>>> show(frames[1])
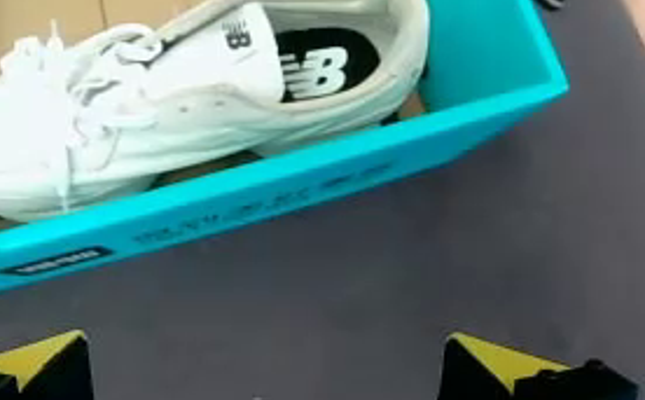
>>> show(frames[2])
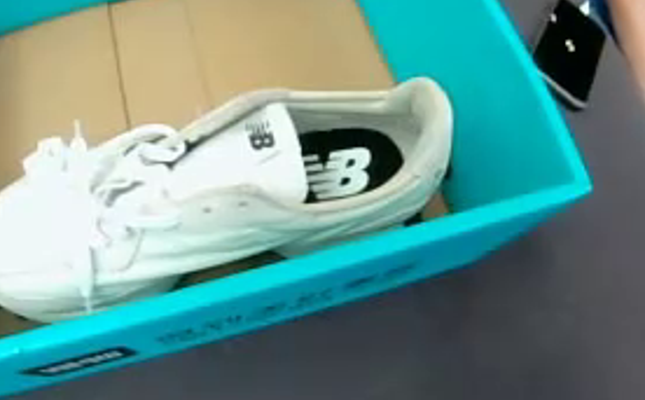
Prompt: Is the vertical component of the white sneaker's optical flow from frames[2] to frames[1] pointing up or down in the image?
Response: Up.

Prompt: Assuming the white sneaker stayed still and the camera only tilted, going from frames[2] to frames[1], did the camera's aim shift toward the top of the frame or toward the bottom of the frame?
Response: Toward the bottom of the frame.

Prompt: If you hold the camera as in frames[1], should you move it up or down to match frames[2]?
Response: Up.

